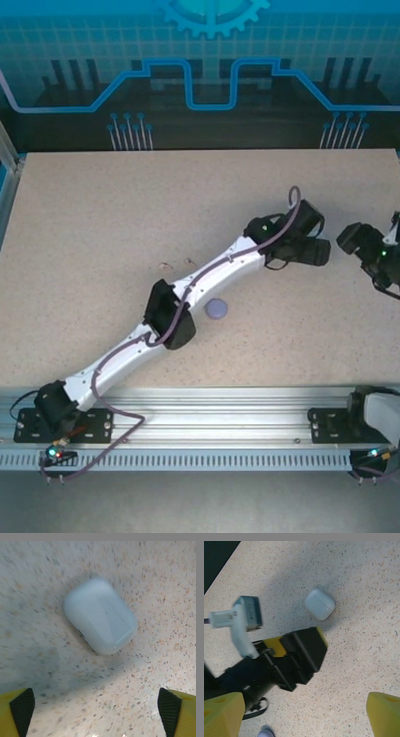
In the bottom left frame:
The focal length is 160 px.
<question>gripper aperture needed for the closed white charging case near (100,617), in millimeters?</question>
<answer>~58 millimeters</answer>
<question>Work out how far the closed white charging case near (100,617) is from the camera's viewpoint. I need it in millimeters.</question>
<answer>~118 millimeters</answer>
